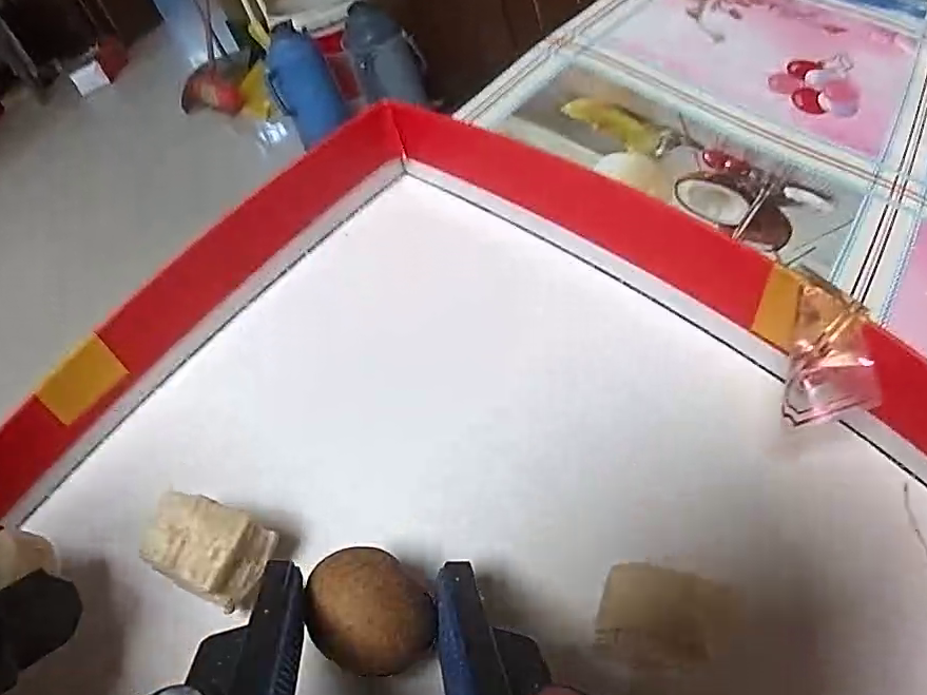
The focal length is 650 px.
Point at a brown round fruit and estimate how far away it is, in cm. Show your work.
Location: (366, 604)
Edges: (371, 547), (371, 675)
Apparent size = 675 − 547 = 128 px
Actual size ≈ 2.4 cm
Distance from the camera = focal length × actual size / apparent size = 650 × 2.4 / 128 = 12.2 cm
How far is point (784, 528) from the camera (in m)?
0.12
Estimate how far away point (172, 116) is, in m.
2.08
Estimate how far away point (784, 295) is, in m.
0.12
